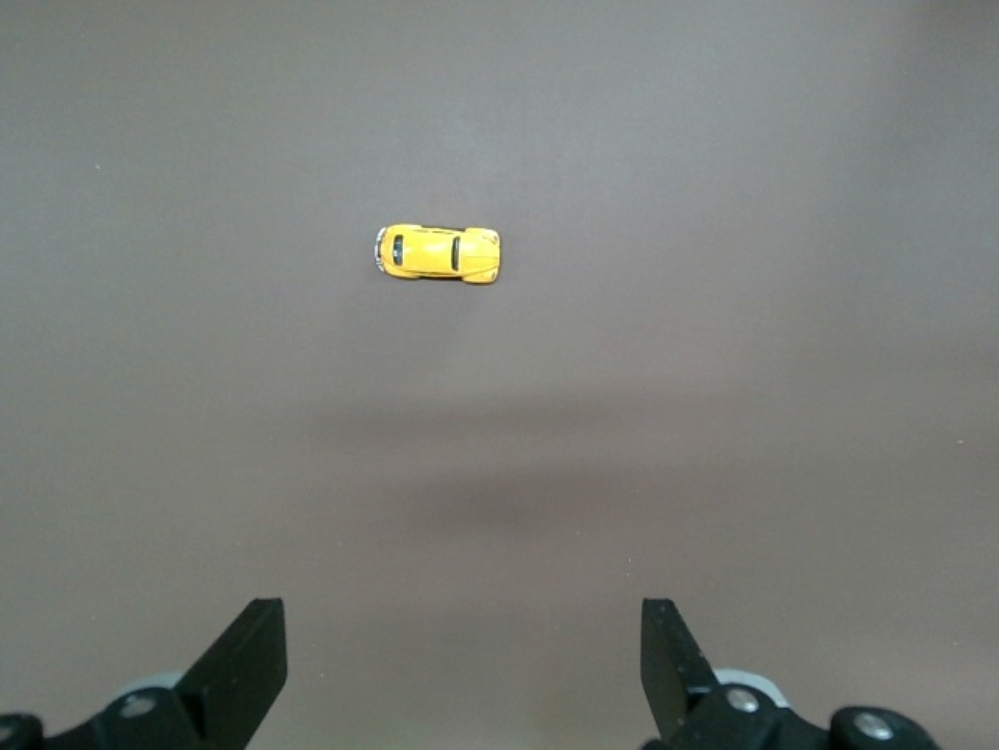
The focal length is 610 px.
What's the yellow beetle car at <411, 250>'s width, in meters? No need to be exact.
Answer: 0.04m
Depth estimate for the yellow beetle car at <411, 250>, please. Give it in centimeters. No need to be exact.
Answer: 52cm
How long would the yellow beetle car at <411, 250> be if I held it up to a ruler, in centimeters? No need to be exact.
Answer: 11cm
